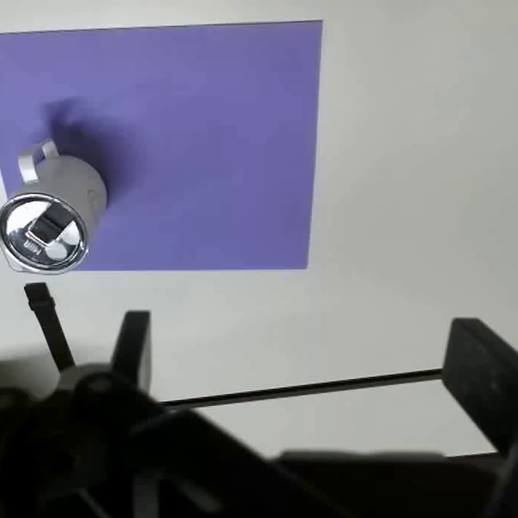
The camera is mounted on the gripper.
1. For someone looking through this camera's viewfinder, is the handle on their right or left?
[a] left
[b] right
a
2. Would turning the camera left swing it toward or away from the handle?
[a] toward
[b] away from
a
